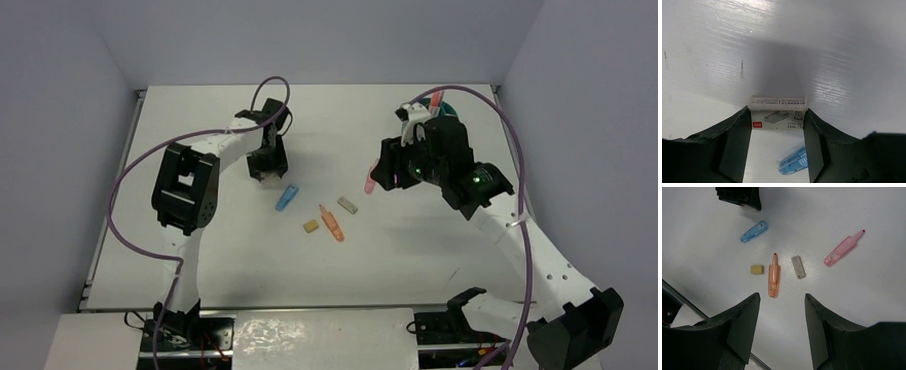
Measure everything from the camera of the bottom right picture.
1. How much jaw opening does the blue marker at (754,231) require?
The width across the blue marker at (754,231) works out to 0.026 m.
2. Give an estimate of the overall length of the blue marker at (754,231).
The maximum extent of the blue marker at (754,231) is roughly 0.088 m.
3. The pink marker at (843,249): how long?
Along its longest axis, the pink marker at (843,249) measures 0.115 m.
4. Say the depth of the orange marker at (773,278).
Looking through the camera, the orange marker at (773,278) is about 0.379 m away.
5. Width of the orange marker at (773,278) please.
From the image, the width of the orange marker at (773,278) is estimated at 0.028 m.
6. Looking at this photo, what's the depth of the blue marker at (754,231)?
The blue marker at (754,231) lies at roughly 0.405 m from the camera.
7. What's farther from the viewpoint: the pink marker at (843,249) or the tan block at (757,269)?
Depth comparison of the pink marker at (843,249) and the tan block at (757,269): the farther is the tan block.
